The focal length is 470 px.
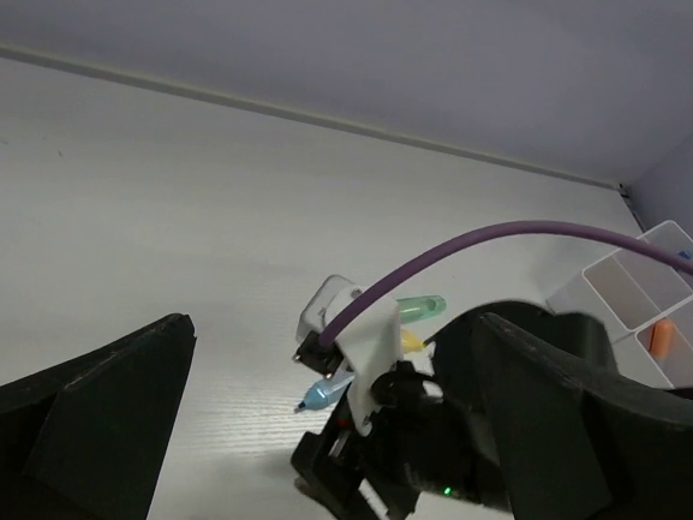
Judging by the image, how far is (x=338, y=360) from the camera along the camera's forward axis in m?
0.250

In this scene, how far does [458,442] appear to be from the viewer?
24.6cm

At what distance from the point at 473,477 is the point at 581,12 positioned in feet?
2.085

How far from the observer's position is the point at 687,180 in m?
0.853

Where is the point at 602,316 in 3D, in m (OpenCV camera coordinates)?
(0.318, 0.070, 0.577)

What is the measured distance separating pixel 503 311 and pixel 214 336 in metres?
0.304

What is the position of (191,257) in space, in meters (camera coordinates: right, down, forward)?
(-0.157, -0.002, 0.477)

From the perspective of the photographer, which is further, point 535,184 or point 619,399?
point 535,184

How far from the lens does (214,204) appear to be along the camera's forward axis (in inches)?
20.76

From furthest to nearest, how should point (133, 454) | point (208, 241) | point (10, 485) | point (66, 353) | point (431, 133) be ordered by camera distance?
point (431, 133), point (208, 241), point (66, 353), point (133, 454), point (10, 485)

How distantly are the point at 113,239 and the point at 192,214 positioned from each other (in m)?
0.085

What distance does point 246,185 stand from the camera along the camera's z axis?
0.562 metres

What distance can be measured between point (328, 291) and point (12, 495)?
19.6 cm

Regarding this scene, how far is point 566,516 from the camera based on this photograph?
86 millimetres

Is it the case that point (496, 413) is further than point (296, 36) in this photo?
No

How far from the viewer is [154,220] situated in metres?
0.486

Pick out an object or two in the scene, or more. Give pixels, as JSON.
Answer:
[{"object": "purple cable", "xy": [501, 234]}]

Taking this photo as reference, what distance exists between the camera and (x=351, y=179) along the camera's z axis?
63.6cm
